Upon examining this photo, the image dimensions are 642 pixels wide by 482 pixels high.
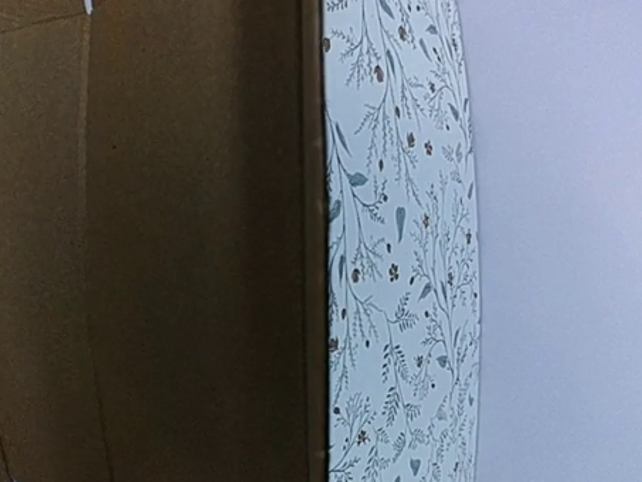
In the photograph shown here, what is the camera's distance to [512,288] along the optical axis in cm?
58.4

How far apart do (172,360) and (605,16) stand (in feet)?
1.917

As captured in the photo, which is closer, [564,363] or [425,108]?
[425,108]

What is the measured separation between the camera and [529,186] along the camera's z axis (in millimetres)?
556

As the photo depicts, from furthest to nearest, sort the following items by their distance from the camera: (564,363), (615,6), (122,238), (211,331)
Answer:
1. (564,363)
2. (615,6)
3. (122,238)
4. (211,331)

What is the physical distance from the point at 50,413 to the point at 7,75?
13.9 cm

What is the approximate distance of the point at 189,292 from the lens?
13.7cm

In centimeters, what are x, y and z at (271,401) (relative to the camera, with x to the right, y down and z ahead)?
(-1.2, 4.0, 11.5)

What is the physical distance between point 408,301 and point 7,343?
1.130 feet

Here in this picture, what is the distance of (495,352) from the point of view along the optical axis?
0.606m

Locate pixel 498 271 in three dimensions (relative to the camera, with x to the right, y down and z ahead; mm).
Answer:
(227, 37, 593)

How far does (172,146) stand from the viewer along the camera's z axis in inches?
5.56

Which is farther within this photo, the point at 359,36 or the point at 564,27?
the point at 564,27

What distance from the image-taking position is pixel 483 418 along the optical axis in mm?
625

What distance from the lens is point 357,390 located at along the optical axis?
0.370 metres

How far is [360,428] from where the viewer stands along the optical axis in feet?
1.229

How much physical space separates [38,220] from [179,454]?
10.4 cm

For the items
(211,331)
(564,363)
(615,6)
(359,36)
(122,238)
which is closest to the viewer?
(211,331)

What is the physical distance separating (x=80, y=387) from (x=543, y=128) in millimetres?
551

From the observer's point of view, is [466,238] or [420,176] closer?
[420,176]

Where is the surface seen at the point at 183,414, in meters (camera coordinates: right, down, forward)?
(-0.043, 0.054, 0.141)

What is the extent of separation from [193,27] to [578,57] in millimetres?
522

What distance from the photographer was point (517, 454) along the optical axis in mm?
598
